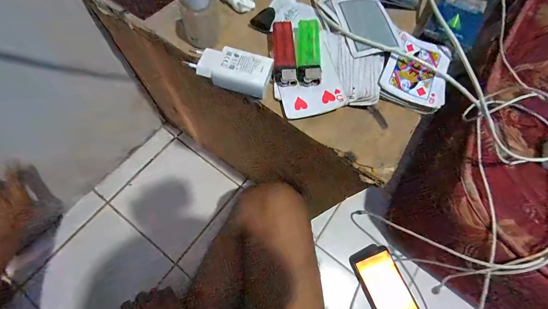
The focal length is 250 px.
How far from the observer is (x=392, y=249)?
21.01 inches

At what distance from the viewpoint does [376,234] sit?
21.34 inches

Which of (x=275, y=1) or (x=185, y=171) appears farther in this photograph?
(x=185, y=171)

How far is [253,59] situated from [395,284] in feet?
1.63

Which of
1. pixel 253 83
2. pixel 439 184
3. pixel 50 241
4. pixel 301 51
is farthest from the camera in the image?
pixel 50 241

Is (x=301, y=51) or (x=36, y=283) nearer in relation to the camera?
(x=301, y=51)

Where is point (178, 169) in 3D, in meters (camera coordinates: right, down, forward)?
(-0.227, 0.035, 0.586)

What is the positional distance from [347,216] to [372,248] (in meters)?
0.09

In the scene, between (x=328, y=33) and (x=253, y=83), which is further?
(x=328, y=33)

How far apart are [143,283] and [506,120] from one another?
2.376ft

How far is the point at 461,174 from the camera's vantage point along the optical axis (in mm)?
373

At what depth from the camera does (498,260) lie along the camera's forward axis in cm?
34.4

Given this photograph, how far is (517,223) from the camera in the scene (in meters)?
0.36

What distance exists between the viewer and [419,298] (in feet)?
1.65

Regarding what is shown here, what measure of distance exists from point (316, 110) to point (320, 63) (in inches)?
2.08

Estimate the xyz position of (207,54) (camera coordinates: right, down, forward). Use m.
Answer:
(-0.066, -0.100, 0.249)

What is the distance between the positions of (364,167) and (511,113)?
41.4cm

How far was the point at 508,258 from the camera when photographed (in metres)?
0.34

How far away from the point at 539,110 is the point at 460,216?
299mm

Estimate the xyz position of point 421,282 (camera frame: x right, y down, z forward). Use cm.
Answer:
(30.5, 26.5, 51.3)

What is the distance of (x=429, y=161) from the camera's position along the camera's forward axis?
392 mm

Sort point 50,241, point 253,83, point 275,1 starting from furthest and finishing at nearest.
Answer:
point 50,241 > point 275,1 > point 253,83

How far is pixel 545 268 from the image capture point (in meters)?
0.34
